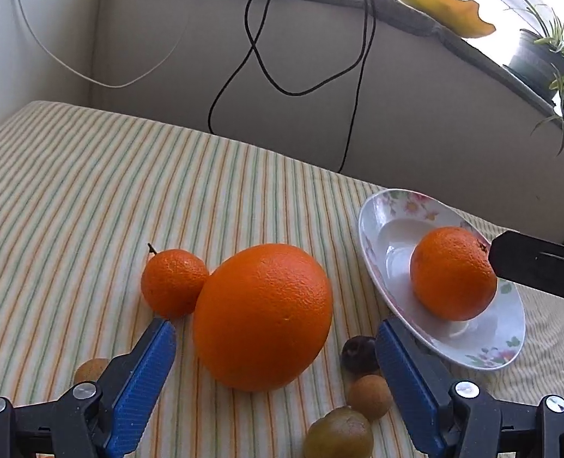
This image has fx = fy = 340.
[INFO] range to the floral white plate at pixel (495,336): 22 centimeters
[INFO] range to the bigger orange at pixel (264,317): 13 centimeters
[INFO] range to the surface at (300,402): 16 centimeters
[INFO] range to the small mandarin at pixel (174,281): 16 centimeters
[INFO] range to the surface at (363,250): 21 centimeters
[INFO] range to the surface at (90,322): 15 centimeters
